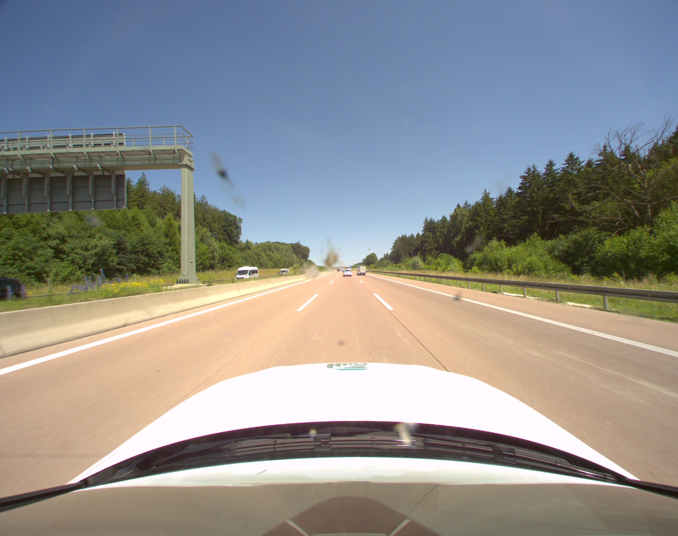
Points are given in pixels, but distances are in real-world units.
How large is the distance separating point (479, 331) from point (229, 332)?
5.99m

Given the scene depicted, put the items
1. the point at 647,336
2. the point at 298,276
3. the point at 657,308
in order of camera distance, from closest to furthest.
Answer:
the point at 647,336 < the point at 657,308 < the point at 298,276

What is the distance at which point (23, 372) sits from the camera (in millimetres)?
3998

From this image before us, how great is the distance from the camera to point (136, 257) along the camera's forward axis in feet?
139

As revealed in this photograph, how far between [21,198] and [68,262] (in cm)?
2712

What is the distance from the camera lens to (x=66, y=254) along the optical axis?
111 feet

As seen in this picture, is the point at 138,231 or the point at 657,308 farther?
the point at 138,231

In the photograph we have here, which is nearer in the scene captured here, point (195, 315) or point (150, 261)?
point (195, 315)

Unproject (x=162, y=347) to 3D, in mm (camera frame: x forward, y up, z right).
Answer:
(5127, -1622, -3673)

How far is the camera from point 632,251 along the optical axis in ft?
86.4

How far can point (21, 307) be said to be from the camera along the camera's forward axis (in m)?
5.37

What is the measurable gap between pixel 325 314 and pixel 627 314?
912 cm

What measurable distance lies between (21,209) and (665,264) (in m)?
45.2

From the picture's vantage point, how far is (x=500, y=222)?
77976 millimetres

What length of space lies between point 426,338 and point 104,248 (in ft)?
149

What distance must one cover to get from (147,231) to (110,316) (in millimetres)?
46136

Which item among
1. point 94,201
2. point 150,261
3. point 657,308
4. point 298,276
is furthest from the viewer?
point 150,261

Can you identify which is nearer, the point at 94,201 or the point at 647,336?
the point at 647,336

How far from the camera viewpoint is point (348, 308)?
966 centimetres

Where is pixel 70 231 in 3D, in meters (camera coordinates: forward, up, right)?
(34.39, 4.66, -37.02)

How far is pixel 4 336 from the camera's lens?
4889 mm

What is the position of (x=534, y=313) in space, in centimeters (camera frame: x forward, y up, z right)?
(803, -146, 602)

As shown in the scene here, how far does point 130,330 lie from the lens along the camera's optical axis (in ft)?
22.0
